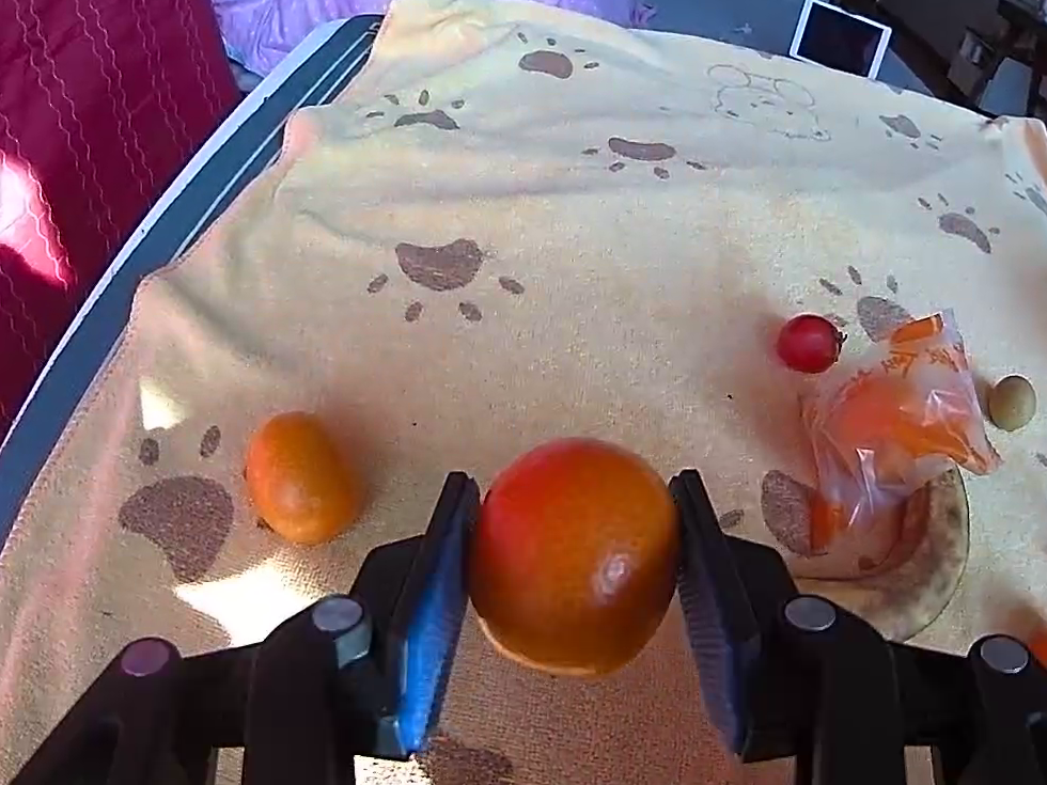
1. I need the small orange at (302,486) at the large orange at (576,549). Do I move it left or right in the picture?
right
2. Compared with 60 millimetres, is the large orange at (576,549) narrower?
Yes
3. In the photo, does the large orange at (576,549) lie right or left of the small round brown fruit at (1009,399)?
left
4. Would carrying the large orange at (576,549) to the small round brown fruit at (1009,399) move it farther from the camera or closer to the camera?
farther
